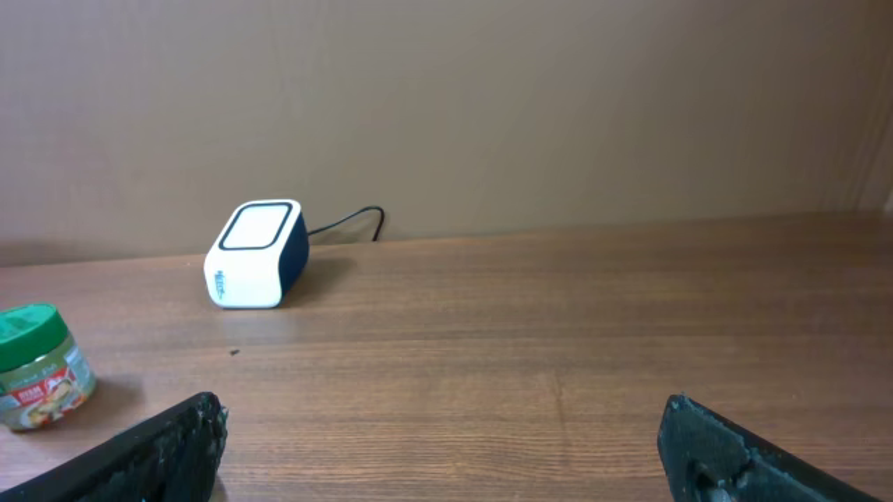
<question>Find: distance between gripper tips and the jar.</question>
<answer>roughly 41.4 cm</answer>
